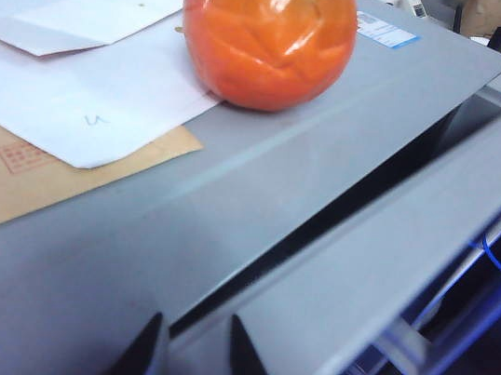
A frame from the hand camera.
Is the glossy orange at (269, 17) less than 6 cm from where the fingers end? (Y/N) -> N
